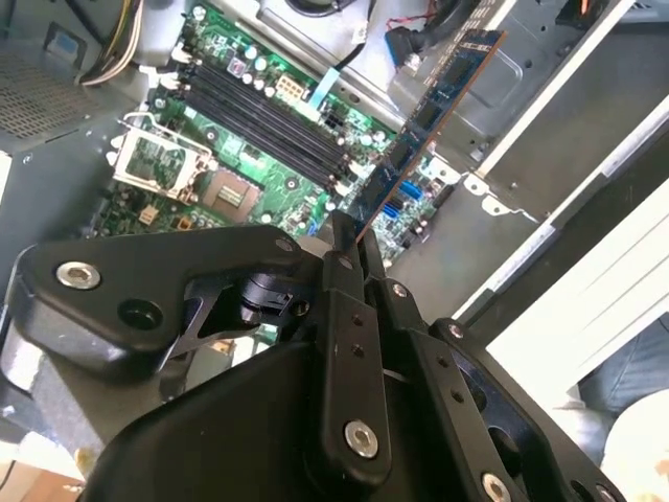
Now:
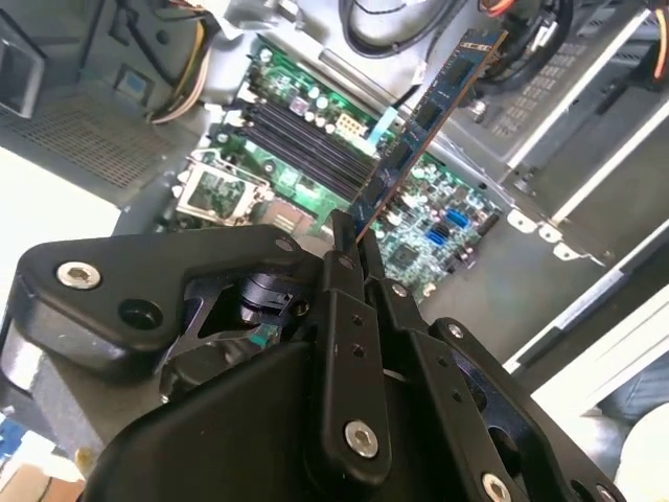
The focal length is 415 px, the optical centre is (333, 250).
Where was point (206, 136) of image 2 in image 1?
[145, 102]
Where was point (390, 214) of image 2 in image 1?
[338, 184]
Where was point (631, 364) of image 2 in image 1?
[603, 348]
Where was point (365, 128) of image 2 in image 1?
[307, 91]
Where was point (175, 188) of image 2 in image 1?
[109, 155]
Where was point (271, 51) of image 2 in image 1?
[205, 9]
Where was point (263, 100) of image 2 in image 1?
[199, 62]
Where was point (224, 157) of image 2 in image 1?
[162, 123]
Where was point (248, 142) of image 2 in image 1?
[187, 108]
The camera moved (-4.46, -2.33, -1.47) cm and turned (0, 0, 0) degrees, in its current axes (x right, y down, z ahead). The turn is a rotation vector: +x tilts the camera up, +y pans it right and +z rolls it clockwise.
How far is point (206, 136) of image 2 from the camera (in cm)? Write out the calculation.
In image 1: (145, 102)
Lens distortion: small
Without the rotation = (145, 102) rotated by (0, 0, 0) degrees = (145, 102)
Disparity in x = 145 − 206 = -61 px
Pixels from centre = 145 − 333 = -188 px
Depth = (focal length × move right − pixels from centre × move ahead) ÷ disparity = (415 × (-4.46) − (-188) × (-1.47)) ÷ (-61) = (-1850.9 − 276.36) ÷ (-61) = -2127.26 ÷ (-61) = 34.9 cm
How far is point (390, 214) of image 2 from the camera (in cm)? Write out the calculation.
In image 1: (338, 184)
Lens distortion: small
Without the rotation = (338, 184) rotated by (0, 0, 0) degrees = (338, 184)
Disparity in x = 338 − 390 = -52 px
Pixels from centre = 338 − 333 = 5 px
Depth = (focal length × move right − pixels from centre × move ahead) ÷ disparity = (415 × (-4.46) − 5 × (-1.47)) ÷ (-52) = (-1850.9 − (-7.35)) ÷ (-52) = -1843.55 ÷ (-52) = 35.5 cm
